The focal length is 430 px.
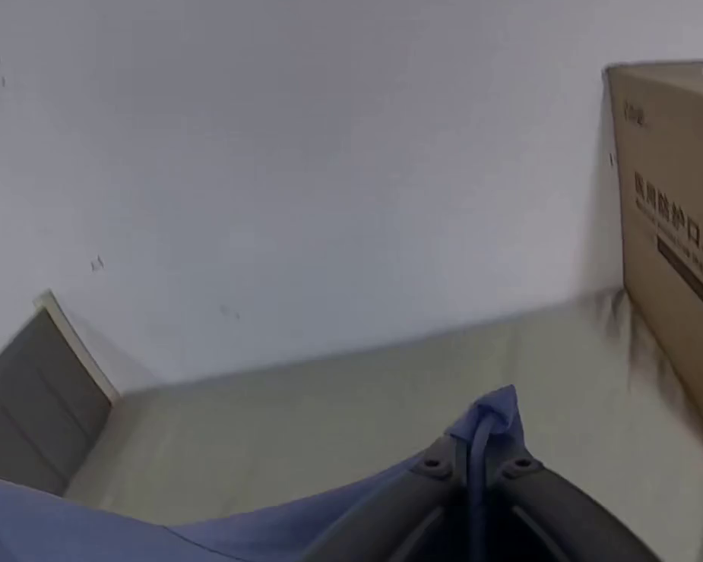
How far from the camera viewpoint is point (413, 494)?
8.1cm

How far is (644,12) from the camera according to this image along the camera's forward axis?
0.553m

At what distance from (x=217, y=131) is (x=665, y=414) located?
3.200 feet

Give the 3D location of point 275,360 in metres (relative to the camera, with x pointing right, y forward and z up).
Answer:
(-0.200, 1.102, -0.201)

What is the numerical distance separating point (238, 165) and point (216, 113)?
114 millimetres

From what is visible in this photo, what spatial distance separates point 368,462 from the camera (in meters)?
0.729

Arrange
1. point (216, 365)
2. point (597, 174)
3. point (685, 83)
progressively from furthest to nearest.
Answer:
point (216, 365) > point (597, 174) > point (685, 83)

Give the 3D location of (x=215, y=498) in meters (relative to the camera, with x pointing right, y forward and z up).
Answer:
(-0.289, 0.775, -0.419)

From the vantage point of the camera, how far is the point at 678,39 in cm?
55.6

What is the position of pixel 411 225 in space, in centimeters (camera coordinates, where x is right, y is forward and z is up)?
(11.9, 86.3, 11.3)

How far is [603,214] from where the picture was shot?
77.6cm

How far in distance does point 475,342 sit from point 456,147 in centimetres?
41.2

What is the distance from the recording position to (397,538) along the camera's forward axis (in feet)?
0.226

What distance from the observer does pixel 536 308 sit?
2.989 feet

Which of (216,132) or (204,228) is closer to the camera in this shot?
(216,132)

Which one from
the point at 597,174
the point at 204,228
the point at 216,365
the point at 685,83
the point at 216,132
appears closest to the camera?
the point at 685,83

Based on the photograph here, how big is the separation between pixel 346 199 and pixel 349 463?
50.1 cm

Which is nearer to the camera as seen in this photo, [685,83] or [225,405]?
[685,83]

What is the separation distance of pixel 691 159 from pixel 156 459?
1198 mm

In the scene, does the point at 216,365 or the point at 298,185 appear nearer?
the point at 298,185

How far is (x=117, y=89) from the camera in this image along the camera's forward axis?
81.2cm

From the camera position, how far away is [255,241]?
0.937 metres

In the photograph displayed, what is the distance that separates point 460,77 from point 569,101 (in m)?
0.211
